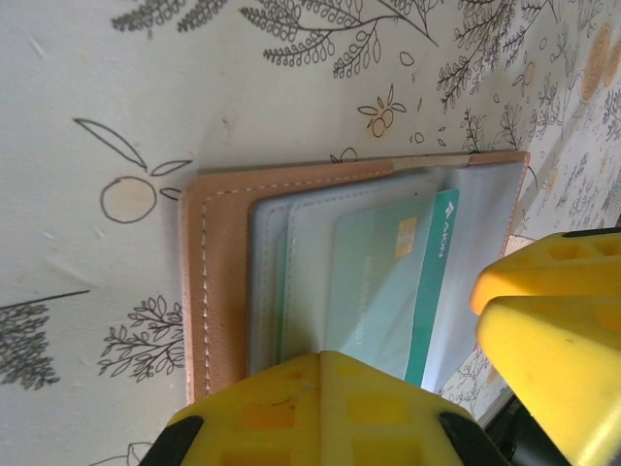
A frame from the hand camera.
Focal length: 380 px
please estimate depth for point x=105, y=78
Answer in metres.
~0.053 metres
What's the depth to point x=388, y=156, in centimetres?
~10.5 centimetres
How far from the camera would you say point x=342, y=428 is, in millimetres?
~59 millimetres
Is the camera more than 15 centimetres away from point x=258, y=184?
no
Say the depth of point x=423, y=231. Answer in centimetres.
~11.9 centimetres
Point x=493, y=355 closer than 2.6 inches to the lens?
no
